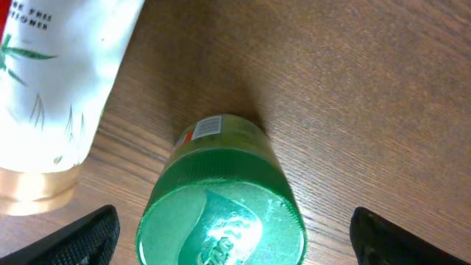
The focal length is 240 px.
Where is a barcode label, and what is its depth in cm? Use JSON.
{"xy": [208, 126], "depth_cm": 13.2}
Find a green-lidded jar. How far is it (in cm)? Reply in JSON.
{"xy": [220, 220], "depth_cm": 8.4}
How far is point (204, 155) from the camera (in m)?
0.098
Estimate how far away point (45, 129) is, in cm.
10.9
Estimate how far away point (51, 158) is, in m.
0.115
